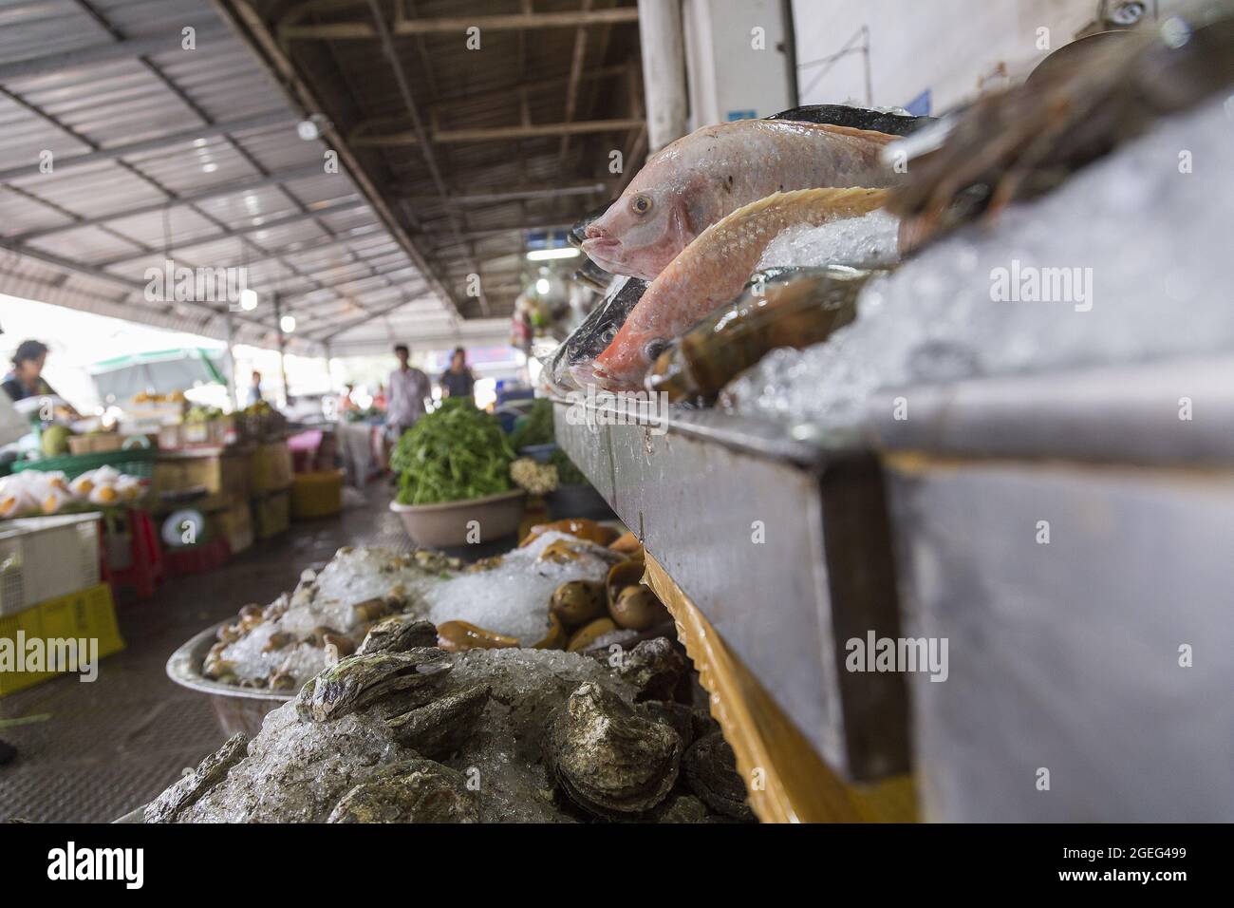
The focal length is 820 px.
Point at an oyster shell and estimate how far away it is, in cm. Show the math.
Position in the image: (369, 681)
Endpoints: (296, 703), (449, 658)
Size in pixels = sqrt((449 - 296)**2 + (703 - 658)**2) = 159 px
Actual size ~ 13.0 cm
Depth = focal length * actual size / size in pixels = 820 * 13.0 / 159 = 67.0 cm
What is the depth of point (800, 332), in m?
0.38
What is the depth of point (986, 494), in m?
0.27
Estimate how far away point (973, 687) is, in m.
0.28
